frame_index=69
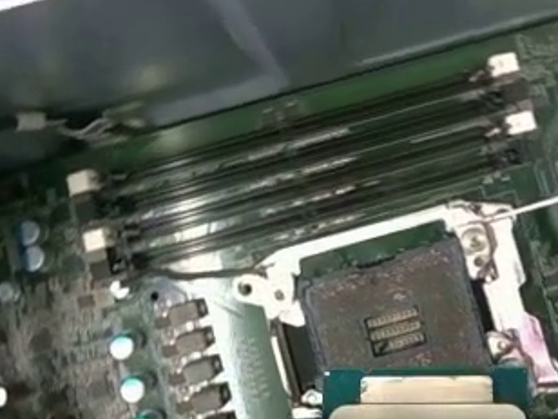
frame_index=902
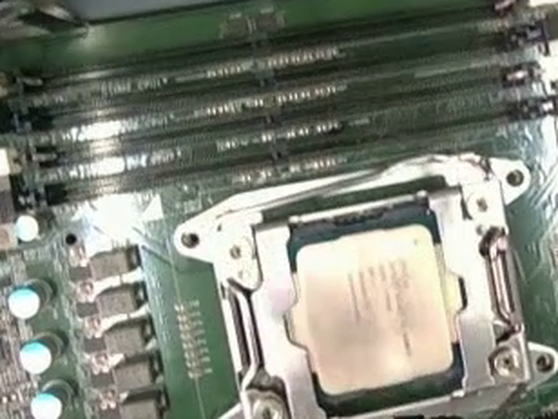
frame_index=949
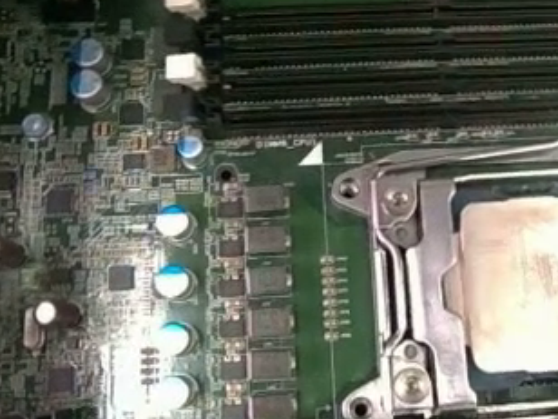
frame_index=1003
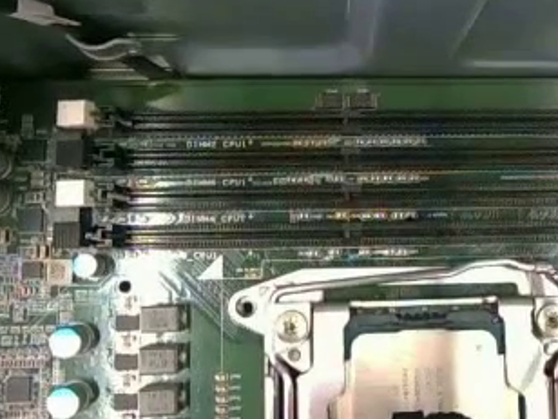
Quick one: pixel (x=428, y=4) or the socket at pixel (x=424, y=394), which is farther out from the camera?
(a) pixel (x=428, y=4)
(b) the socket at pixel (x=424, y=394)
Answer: b
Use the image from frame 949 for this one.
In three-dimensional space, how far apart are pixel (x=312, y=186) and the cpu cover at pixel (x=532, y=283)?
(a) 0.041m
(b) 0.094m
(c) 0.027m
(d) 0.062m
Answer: d
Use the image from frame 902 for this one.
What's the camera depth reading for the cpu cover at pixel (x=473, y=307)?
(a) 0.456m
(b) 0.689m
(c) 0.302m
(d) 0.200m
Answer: d
